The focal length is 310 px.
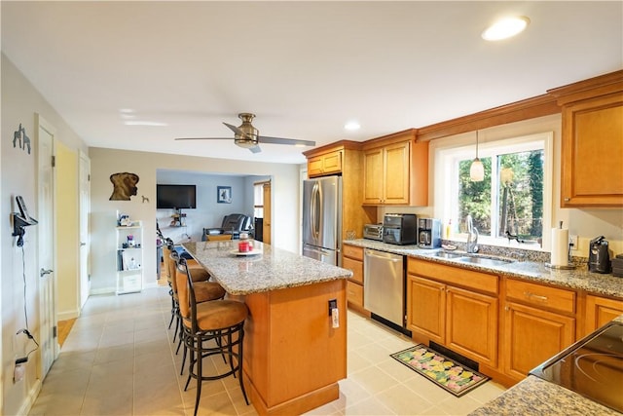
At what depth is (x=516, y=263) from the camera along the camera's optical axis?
2637mm

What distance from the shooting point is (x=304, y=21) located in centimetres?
146

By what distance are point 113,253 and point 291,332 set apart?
4.09 metres

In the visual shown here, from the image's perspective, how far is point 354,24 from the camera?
58.4 inches

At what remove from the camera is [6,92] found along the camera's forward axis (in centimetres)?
181

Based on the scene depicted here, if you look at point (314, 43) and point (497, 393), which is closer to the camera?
point (314, 43)

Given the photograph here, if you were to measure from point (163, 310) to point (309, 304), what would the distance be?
288 centimetres

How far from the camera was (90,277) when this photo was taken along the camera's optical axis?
4.69 metres

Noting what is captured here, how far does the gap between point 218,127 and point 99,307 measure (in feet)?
9.90

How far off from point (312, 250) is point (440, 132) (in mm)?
2410

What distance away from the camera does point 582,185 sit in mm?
2217

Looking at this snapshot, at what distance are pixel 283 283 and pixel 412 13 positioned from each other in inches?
62.4

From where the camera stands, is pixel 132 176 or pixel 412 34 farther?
pixel 132 176

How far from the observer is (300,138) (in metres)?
4.07

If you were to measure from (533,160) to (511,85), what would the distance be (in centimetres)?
100

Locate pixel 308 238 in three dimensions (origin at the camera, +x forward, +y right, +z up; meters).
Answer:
(4.82, -0.05, -0.47)

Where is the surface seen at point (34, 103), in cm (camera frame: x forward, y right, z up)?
(230, -208, 78)

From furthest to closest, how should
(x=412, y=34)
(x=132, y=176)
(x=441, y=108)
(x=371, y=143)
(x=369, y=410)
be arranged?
(x=132, y=176)
(x=371, y=143)
(x=441, y=108)
(x=369, y=410)
(x=412, y=34)

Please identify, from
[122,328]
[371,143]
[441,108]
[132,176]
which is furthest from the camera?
[132,176]

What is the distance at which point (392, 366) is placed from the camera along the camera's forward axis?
2.67 m

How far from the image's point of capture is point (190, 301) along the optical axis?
215 cm

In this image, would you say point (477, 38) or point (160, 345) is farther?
point (160, 345)

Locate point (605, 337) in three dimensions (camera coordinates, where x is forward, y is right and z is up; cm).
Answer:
(118, 114, -50)
